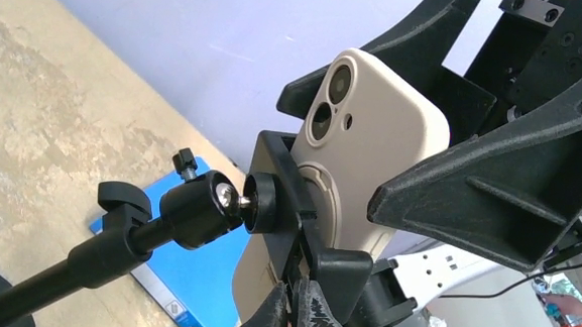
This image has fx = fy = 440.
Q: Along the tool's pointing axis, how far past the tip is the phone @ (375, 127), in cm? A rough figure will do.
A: 5
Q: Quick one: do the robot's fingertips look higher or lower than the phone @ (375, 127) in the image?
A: lower
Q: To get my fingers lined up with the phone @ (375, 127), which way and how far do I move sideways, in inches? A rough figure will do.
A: 1 to the right
